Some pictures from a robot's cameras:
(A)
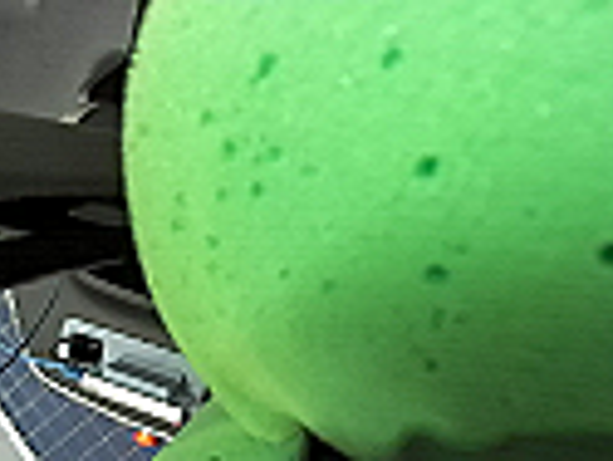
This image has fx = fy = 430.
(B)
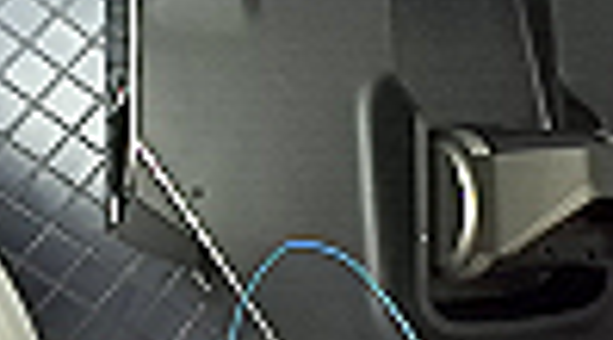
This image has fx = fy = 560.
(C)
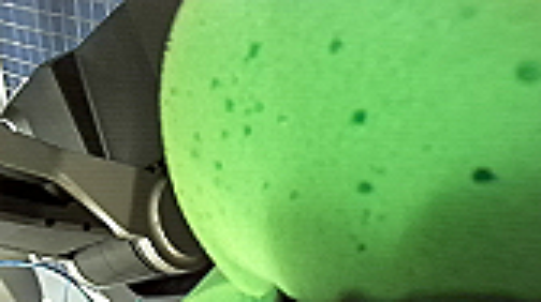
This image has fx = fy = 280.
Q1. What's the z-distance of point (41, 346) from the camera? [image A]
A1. The distance between the camera and point (41, 346) comes out to 0.44 metres.

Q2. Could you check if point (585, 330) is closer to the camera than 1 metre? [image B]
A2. yes

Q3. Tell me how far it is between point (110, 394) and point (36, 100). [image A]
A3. The estimated distance from point (36, 100) to point (110, 394) is 0.30 metres.

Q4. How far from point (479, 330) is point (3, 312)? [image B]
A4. The distance separating point (3, 312) and point (479, 330) is roughly 0.35 metres.

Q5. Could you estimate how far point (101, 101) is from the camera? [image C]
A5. Measured from the camera, point (101, 101) is 0.43 metres away.

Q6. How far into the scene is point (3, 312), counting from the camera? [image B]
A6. The estimated depth of point (3, 312) from the camera is 0.31 metres.

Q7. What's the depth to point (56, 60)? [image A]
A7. Measured from the camera, point (56, 60) is 0.42 metres away.

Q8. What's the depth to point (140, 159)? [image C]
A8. The camera depth at point (140, 159) is 0.42 metres.

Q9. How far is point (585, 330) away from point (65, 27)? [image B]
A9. The distance of point (585, 330) from point (65, 27) is about 0.67 metres.

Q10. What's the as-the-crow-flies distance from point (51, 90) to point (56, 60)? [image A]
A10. Measured point to point, point (51, 90) and point (56, 60) are 0.03 metres apart.

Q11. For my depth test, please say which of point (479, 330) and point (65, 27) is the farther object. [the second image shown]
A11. Between point (479, 330) and point (65, 27), the more distant from the lens is point (65, 27).

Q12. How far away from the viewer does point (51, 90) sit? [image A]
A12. Point (51, 90) sits 0.42 metres from the camera.

